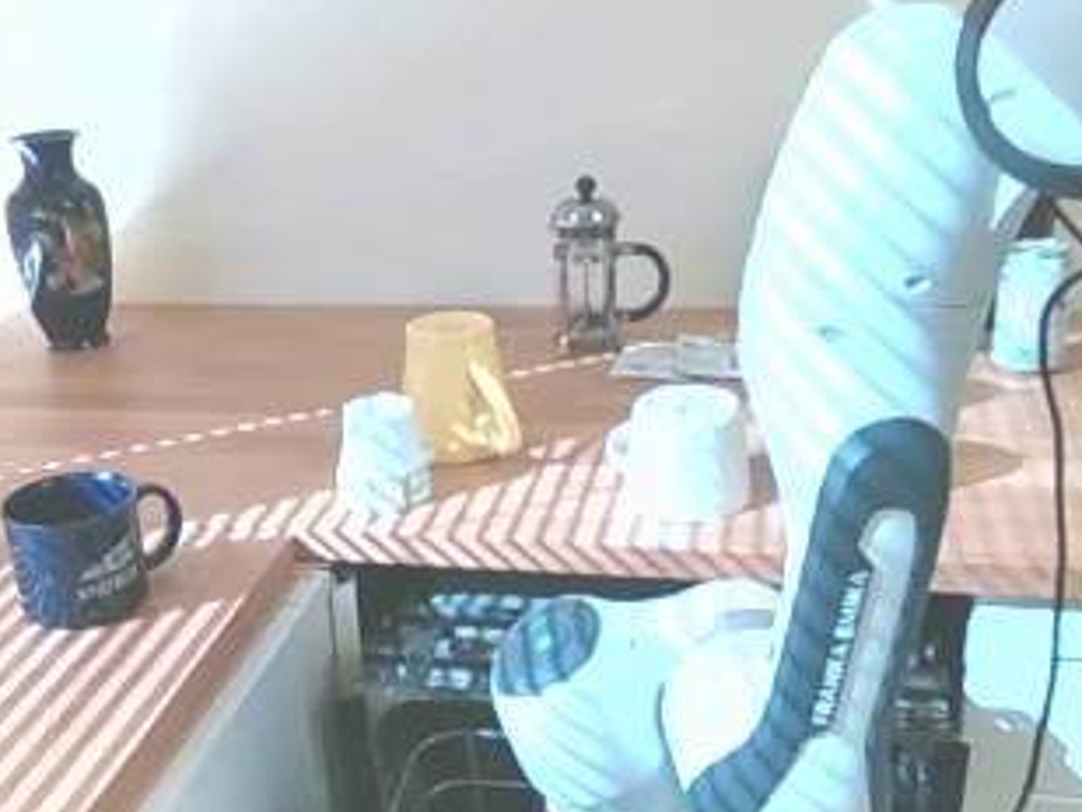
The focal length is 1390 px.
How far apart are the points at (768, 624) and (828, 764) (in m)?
0.10
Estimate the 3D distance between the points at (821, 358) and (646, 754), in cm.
25.6
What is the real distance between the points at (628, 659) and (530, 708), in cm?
5.9
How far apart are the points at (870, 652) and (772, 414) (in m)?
0.12
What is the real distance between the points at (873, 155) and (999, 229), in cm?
6.6
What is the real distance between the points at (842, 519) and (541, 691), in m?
0.20
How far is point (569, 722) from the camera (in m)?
0.74
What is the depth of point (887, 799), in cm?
68.7
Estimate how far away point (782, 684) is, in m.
0.66
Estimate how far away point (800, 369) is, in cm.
62.8
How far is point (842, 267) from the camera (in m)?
0.60
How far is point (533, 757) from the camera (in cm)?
76.6
